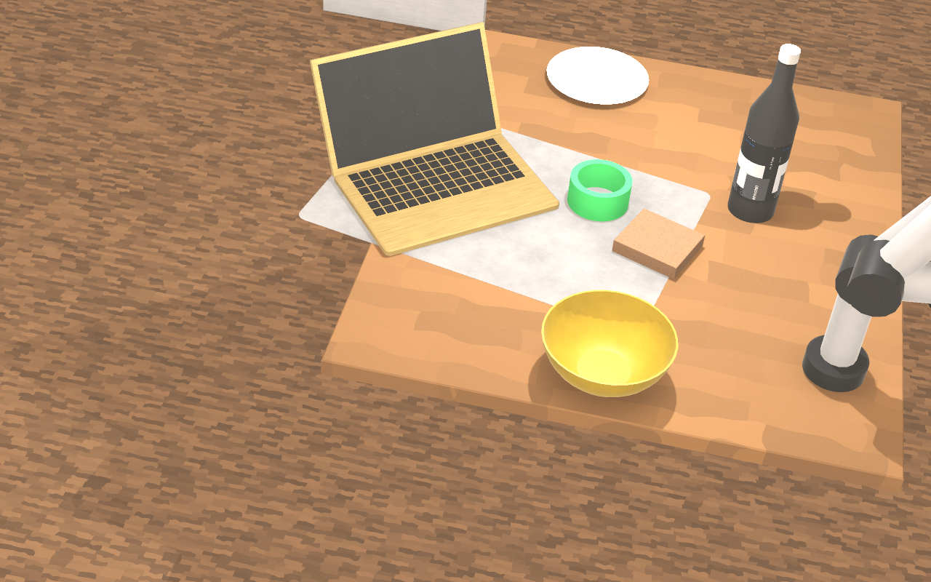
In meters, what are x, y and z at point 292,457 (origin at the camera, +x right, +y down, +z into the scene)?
(-0.327, 0.315, 2.737)

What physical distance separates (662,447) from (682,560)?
270mm

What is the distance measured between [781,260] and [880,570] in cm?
71.7

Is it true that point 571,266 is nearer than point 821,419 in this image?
No

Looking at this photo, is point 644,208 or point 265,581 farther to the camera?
point 265,581

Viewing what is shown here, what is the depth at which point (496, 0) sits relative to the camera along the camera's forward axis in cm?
400.5

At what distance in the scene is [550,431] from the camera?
111.38 inches

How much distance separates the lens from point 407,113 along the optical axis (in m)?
2.353

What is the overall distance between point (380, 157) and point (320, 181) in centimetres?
103.5

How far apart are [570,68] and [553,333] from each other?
726 mm

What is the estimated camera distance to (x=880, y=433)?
78.39 inches

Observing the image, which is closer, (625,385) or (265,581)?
(625,385)

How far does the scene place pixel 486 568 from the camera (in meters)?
2.576

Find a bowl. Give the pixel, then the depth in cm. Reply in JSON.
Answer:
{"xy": [609, 342], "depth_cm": 208.1}

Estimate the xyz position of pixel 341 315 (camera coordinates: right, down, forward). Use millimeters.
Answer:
(-179, 35, 2099)

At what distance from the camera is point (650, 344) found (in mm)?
2056

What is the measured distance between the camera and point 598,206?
2.275 m

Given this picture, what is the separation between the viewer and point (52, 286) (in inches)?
119.81
